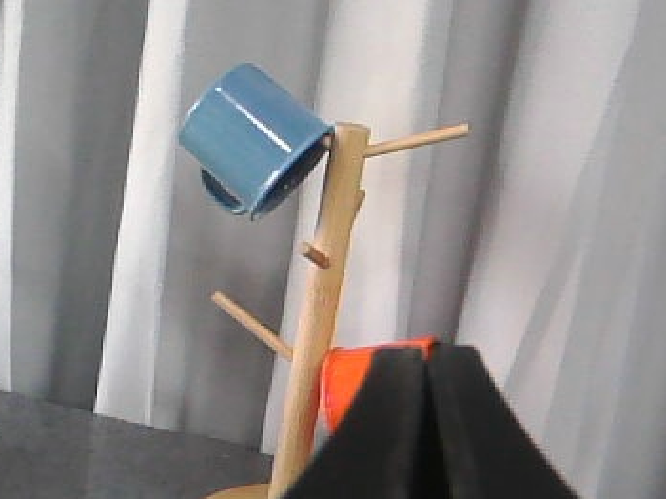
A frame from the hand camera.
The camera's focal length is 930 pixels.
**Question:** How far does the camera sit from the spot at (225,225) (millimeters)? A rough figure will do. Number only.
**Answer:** 740

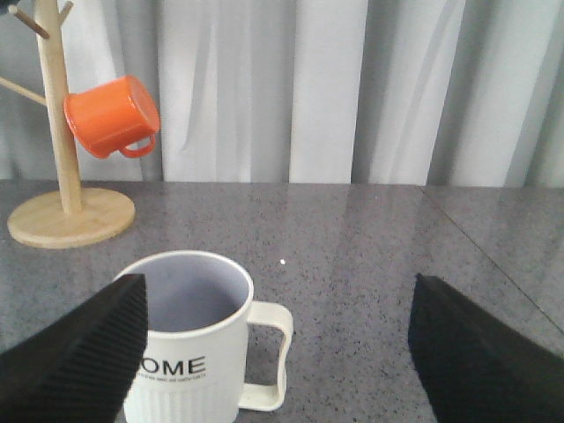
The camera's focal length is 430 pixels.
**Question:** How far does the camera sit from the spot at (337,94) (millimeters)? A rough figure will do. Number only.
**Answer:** 586

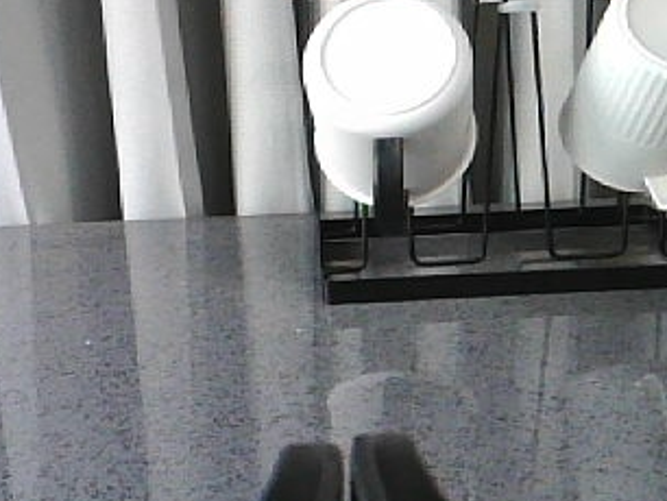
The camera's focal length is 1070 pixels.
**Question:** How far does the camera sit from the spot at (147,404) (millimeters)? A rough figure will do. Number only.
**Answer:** 482

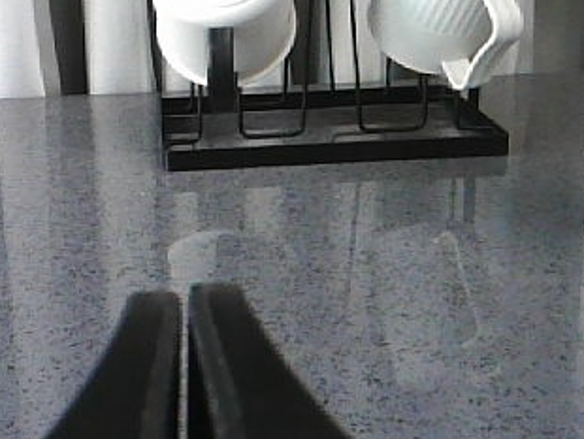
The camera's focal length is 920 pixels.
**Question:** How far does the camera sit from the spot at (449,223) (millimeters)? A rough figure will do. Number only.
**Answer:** 513

